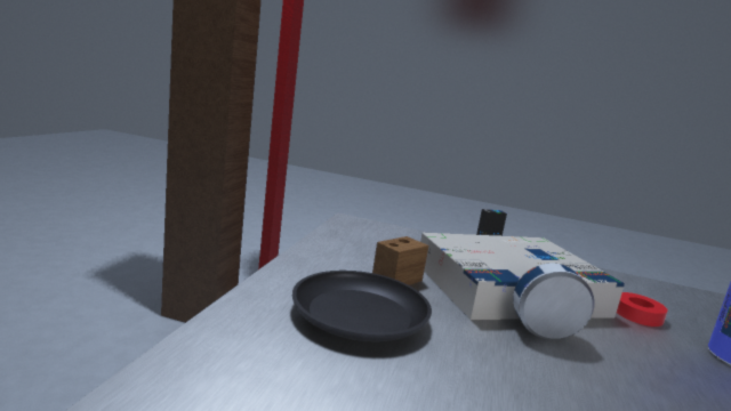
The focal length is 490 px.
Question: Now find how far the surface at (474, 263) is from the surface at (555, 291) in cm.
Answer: Around 11 centimetres.

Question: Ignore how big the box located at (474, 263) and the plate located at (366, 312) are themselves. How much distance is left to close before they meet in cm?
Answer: Around 5 centimetres.

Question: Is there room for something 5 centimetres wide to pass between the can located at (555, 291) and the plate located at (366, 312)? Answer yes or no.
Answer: Yes.

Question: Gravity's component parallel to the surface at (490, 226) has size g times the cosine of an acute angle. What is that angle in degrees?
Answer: Around 1°.

